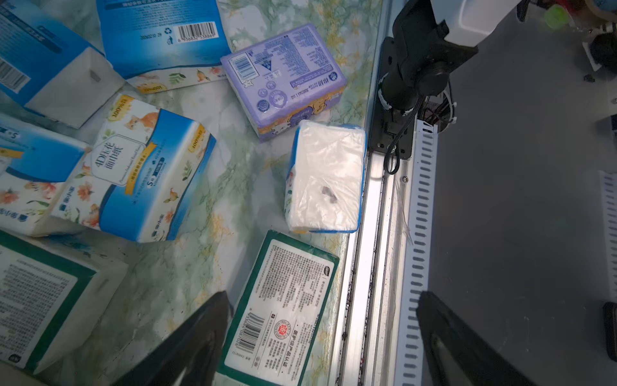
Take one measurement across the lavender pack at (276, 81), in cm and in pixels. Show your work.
Physical size ~ 13.4 cm
Edges: (239, 101), (331, 54)
Size in the image = sqrt((331 - 239)**2 + (101 - 54)**2) = 103 px
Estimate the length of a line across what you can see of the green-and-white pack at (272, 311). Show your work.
Physical size ~ 9.1 cm
Edges: (239, 301), (318, 326)
Size in the image = sqrt((318 - 239)**2 + (326 - 301)**2) = 83 px
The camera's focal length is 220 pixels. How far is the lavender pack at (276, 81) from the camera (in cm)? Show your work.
Depth = focal length * physical size / size in the image = 220 * 13.4 / 103 = 28.6 cm
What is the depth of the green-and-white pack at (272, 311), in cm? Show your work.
Depth = focal length * physical size / size in the image = 220 * 9.1 / 83 = 24.1 cm
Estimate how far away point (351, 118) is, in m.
0.348
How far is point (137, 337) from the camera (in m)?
0.254
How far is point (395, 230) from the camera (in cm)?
32.7
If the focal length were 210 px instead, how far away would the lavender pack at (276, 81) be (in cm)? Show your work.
Depth = focal length * physical size / size in the image = 210 * 13.4 / 103 = 27.3 cm
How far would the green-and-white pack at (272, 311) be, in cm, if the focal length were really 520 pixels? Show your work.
Depth = focal length * physical size / size in the image = 520 * 9.1 / 83 = 57.0 cm
